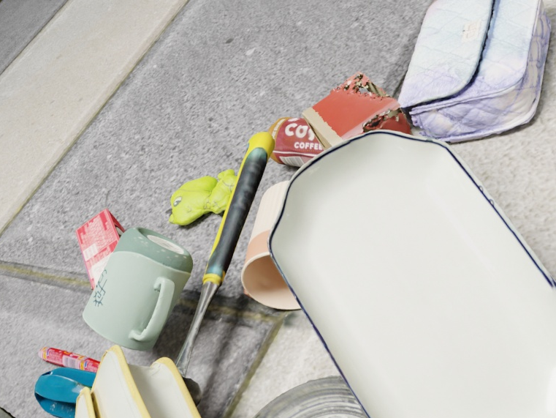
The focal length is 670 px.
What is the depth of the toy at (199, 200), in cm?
85.9
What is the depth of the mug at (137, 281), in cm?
67.7
